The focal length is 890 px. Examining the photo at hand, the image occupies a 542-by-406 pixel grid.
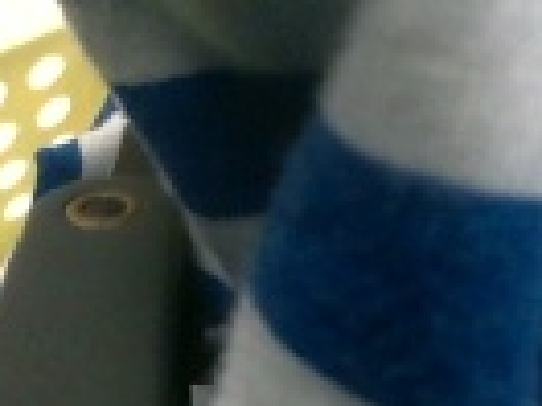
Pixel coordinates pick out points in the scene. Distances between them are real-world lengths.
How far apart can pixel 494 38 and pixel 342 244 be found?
13 millimetres

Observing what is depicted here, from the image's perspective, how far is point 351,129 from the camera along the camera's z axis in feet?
0.155

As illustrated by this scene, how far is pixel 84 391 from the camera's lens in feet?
0.205

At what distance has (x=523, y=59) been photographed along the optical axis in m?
0.045

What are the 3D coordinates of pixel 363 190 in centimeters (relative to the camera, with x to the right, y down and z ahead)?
(0.5, -0.1, 4.7)

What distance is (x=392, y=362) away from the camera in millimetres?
49

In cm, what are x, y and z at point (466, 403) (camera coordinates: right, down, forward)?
(1.1, 1.1, 5.0)

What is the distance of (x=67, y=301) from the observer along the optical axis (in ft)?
0.234

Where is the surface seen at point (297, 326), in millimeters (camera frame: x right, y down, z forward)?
(2, 7, 51)

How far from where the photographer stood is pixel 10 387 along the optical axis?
63 millimetres

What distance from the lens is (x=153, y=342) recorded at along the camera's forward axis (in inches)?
2.65

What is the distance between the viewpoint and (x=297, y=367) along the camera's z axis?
0.168 feet

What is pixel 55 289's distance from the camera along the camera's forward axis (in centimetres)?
7.3
